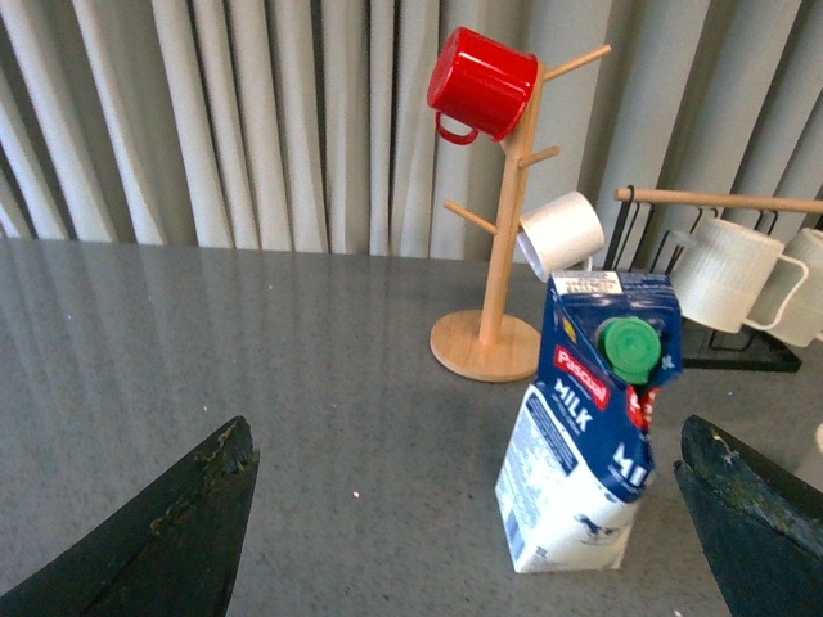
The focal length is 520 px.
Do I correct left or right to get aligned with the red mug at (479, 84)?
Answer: Right
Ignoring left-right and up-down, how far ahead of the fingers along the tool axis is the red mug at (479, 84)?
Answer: About 35.1 cm
